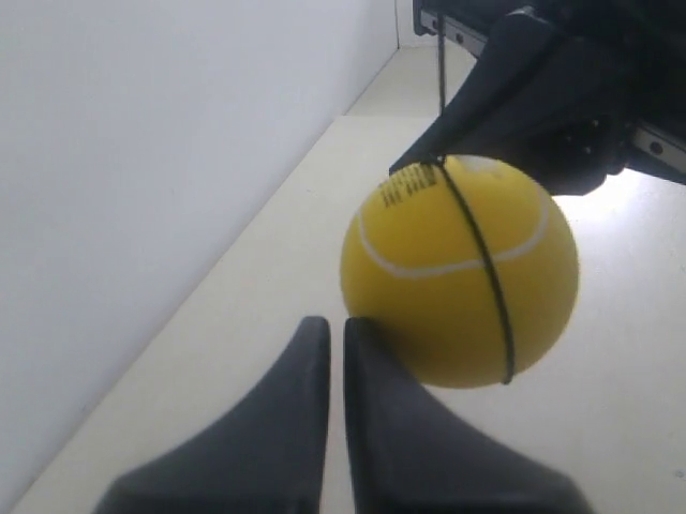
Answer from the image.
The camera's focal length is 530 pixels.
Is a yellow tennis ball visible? Yes
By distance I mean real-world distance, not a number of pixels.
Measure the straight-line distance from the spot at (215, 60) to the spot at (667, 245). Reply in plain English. The segment joining the spot at (215, 60) and the spot at (667, 245) has a length of 16.3 inches.
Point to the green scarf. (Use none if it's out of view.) none
